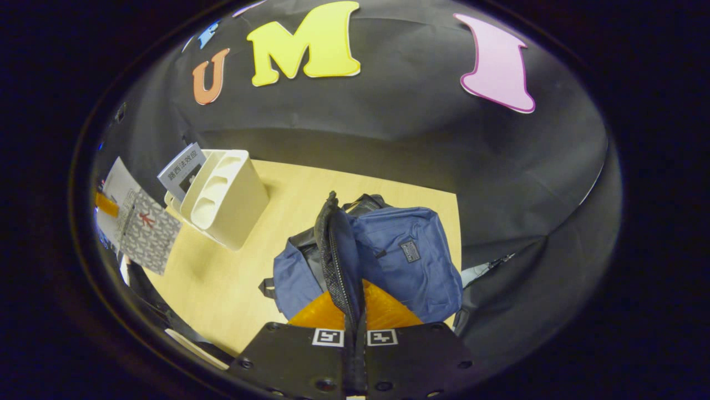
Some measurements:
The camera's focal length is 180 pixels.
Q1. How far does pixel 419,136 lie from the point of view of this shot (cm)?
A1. 37.2 cm

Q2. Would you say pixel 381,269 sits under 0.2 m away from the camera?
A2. no

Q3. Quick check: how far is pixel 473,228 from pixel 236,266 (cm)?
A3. 75.2 cm

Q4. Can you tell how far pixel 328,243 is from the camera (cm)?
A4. 12.2 cm

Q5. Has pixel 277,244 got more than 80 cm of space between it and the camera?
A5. no

